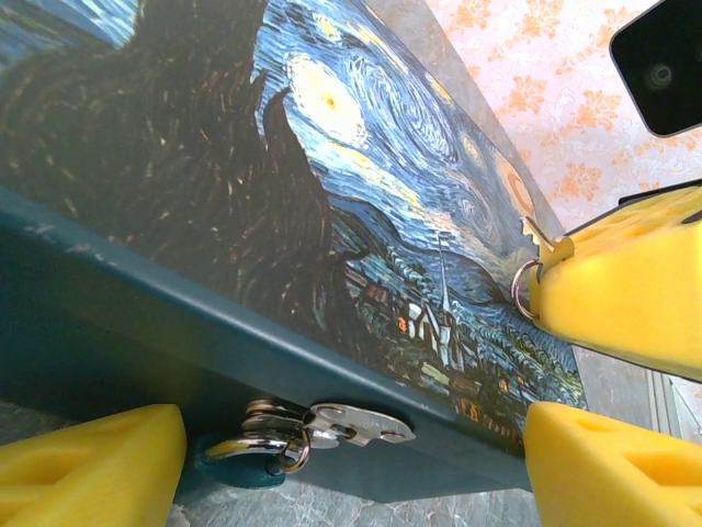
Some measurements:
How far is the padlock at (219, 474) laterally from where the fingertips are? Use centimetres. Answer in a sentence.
The horizontal offset in the image from the tool tip to the padlock at (219, 474) is 3 cm left.
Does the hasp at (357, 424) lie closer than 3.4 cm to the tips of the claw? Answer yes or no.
Yes.
